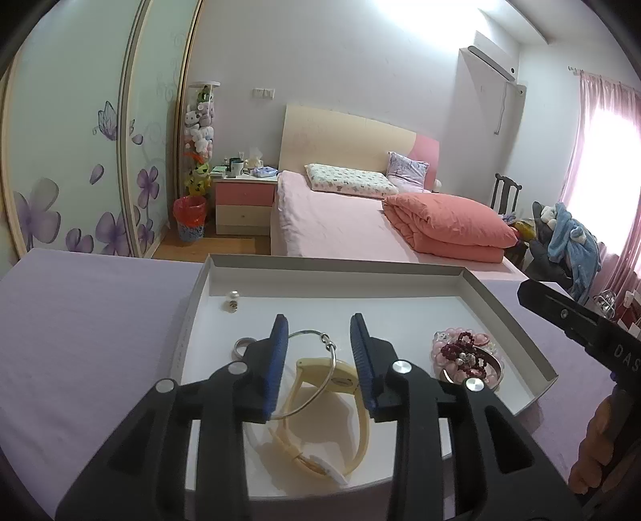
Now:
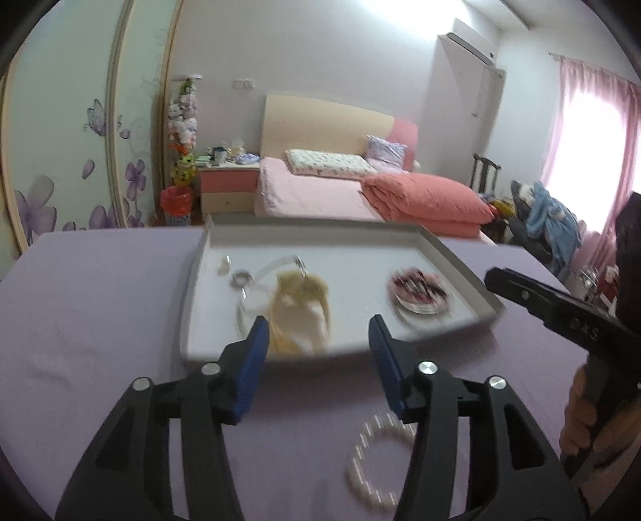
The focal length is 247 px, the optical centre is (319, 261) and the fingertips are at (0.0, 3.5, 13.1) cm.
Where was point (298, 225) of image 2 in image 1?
[316, 268]
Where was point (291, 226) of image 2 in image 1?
[307, 269]
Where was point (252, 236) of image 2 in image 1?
[260, 279]
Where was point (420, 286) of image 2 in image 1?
[469, 355]
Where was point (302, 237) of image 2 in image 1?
[321, 280]
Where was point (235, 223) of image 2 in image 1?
[239, 265]
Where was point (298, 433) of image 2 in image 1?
out of view
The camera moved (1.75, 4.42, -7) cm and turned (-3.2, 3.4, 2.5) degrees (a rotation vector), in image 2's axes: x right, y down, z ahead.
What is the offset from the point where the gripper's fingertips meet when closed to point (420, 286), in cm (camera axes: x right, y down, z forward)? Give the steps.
Match in image 1: (469, 355)
Lens distortion: too large to triangulate
Estimated depth ~ 26.3 cm
Right of the camera ~ 11.4 cm
Down from the camera ~ 2.8 cm
From the fingertips = (right, down, depth) - fingertips = (11.4, 2.8, 26.3) - (0.0, 3.5, 13.1) = (11.4, -0.7, 13.2) cm
Would closing now pinch that exact spot? no
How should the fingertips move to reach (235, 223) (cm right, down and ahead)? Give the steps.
Match in image 1: (239, 265)
Lens distortion: too large to triangulate
Estimated depth ~ 30.0 cm
Right of the camera ~ -10.8 cm
Down from the camera ~ -4.9 cm
From the fingertips = (right, down, depth) - fingertips = (-10.8, -4.9, 30.0) - (0.0, 3.5, 13.1) = (-10.8, -8.4, 16.9) cm
Would closing now pinch that exact spot? no
